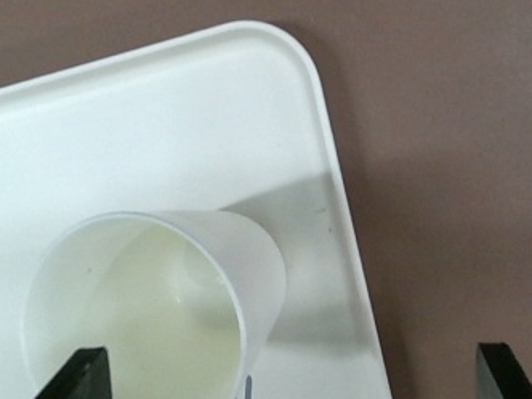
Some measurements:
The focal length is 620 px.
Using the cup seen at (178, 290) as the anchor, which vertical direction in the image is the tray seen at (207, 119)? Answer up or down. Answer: up
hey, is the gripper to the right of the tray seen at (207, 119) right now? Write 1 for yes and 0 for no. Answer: 1
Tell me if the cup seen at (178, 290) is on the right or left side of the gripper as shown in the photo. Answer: left
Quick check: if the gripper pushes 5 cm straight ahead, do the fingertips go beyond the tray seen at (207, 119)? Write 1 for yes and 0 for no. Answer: 0
